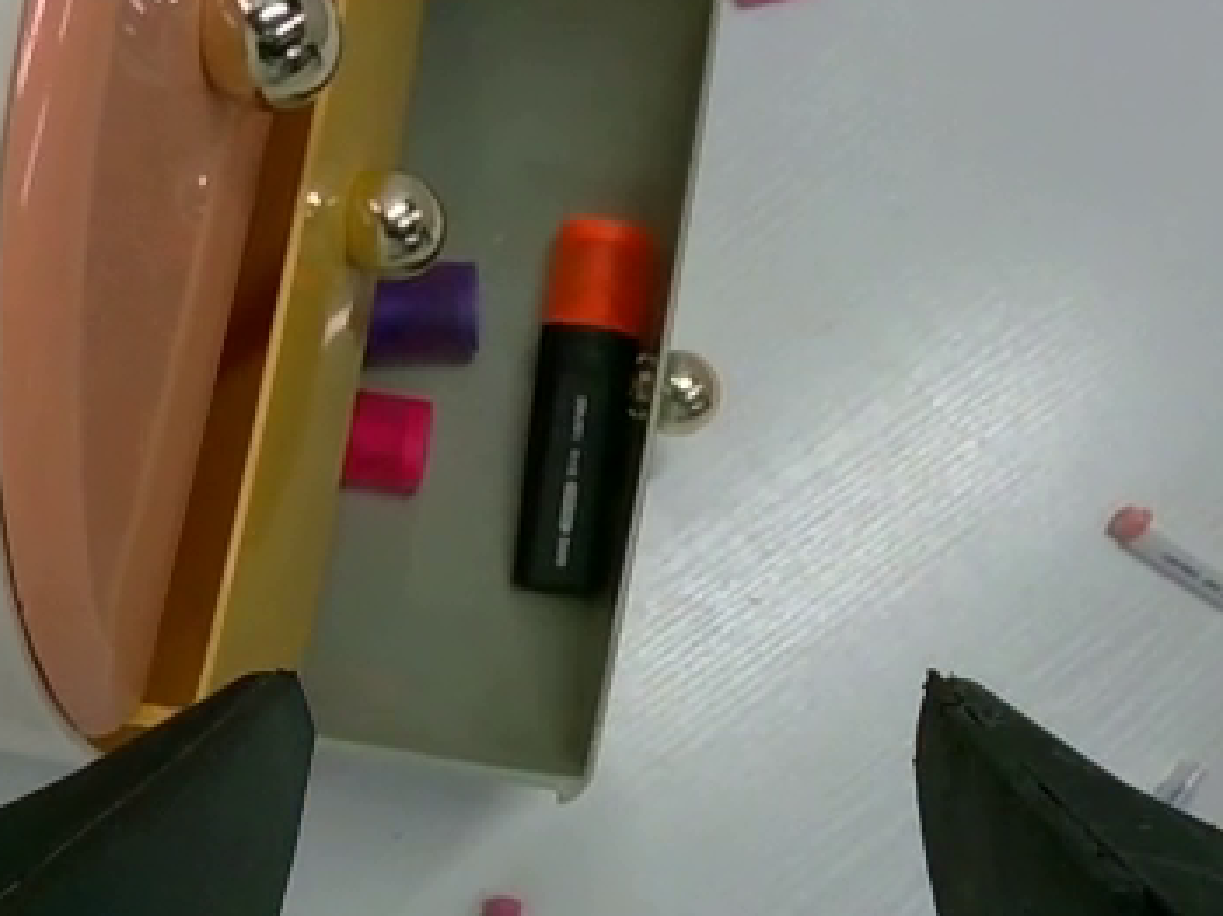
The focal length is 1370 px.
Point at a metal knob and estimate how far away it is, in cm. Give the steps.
Position in the image: (270, 29)
Edges: (200, 34), (340, 34)
Span in the image = 340 - 200 = 140 px
Physical span ≈ 2.1 cm
Depth = focal length * physical span / span in the image = 1370 * 2.1 / 140 = 20.6 cm
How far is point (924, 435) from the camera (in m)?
0.43
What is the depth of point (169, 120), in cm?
20.1
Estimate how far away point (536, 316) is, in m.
0.40
